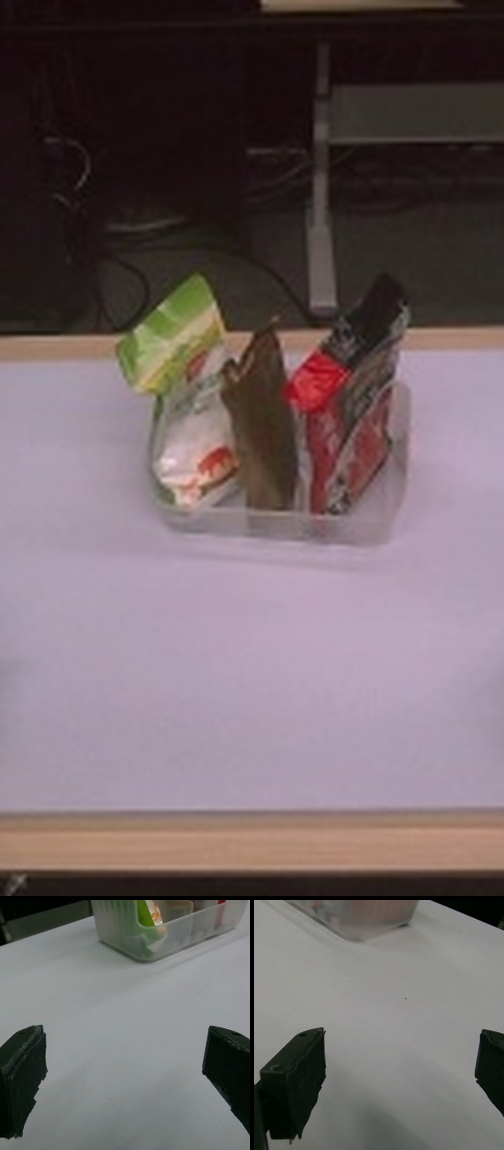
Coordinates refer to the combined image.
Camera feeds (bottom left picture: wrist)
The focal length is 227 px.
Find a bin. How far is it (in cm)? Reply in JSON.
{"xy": [175, 928], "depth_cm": 29.1}
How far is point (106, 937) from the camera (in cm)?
35.1
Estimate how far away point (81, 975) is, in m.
0.301
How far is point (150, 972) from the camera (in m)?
0.293
